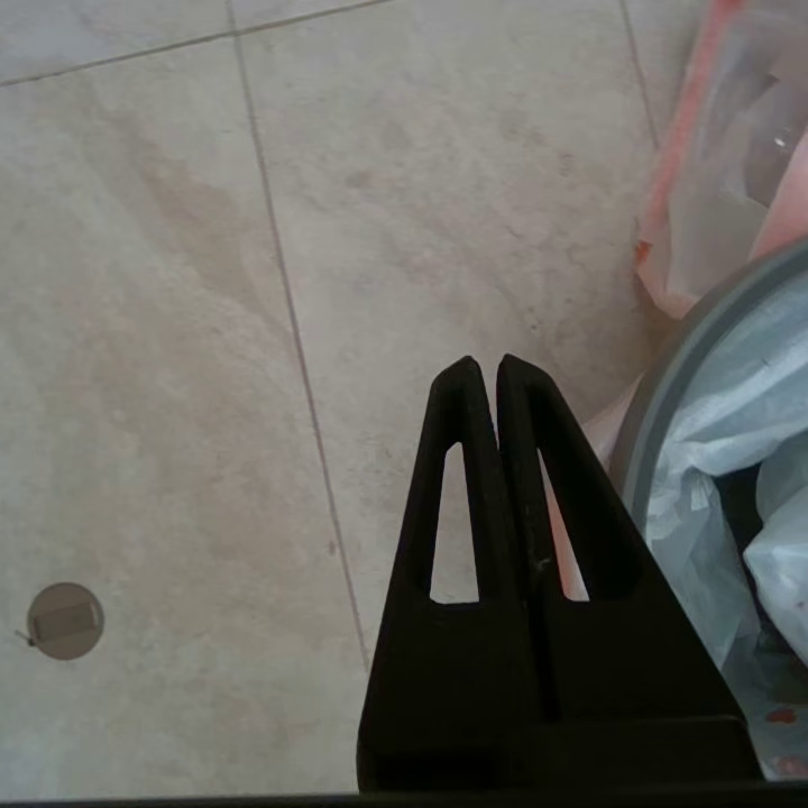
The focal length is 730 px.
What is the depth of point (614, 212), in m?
0.568
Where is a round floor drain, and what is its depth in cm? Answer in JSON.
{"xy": [64, 615], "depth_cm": 58.1}
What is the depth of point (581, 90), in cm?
57.5
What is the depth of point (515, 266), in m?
0.573
